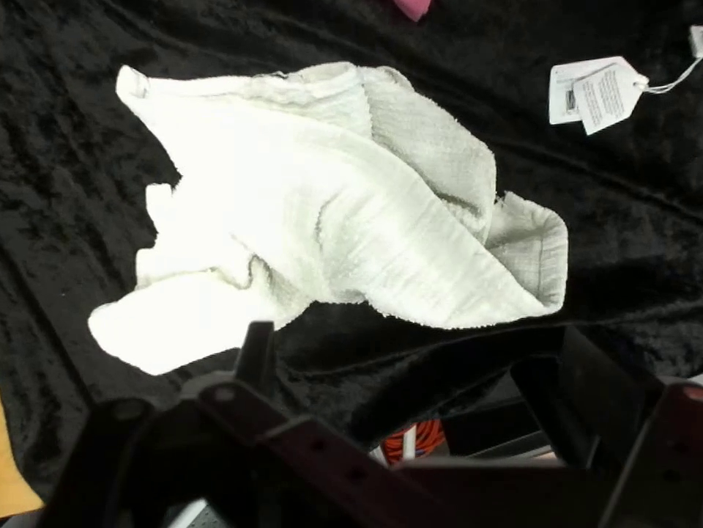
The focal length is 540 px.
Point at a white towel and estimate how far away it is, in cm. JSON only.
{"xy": [323, 198], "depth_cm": 28.7}
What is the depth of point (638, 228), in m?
0.332
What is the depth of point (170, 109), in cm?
28.7
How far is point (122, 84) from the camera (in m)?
0.291
